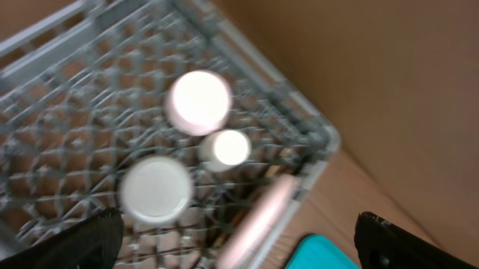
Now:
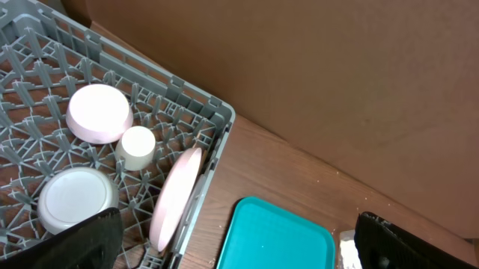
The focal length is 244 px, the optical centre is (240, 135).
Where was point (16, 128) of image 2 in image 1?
[120, 95]
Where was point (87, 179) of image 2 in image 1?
[172, 174]
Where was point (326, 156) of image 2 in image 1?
[422, 218]
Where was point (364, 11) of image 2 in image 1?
out of view
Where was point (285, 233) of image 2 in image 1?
out of view
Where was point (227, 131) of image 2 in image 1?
[322, 159]
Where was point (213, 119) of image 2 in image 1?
[308, 137]
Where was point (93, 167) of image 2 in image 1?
[175, 155]
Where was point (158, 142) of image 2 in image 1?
hidden
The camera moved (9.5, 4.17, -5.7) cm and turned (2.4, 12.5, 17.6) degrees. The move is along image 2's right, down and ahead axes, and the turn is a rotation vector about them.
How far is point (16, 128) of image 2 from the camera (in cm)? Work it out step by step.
In image 1: (120, 95)
Lens distortion: small
Without the rotation = (120, 95) rotated by (-2.4, -12.5, -17.6) degrees = (40, 153)
Disparity in y = 153 − 128 = 25 px
Pixels from centre = 153 − 135 = 18 px
Depth = (focal length × move down − pixels from centre × move ahead) / disparity = (244 × 4.17 − 18 × (-5.7)) / 25 = (1017.48 − (-102.6)) / 25 = 1120.08 / 25 = 44.8 cm
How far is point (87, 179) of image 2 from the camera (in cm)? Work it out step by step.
In image 1: (172, 174)
Lens distortion: small
Without the rotation = (172, 174) rotated by (-2.4, -12.5, -17.6) degrees = (129, 217)
Disparity in x = 129 − 87 = 42 px
Pixels from centre = 129 − 240 = -111 px
Depth = (focal length × move right − pixels from centre × move ahead) / disparity = (244 × 9.5 − (-111) × (-5.7)) / 42 = (2318 − 632.7) / 42 = 1685.3 / 42 = 40.1 cm
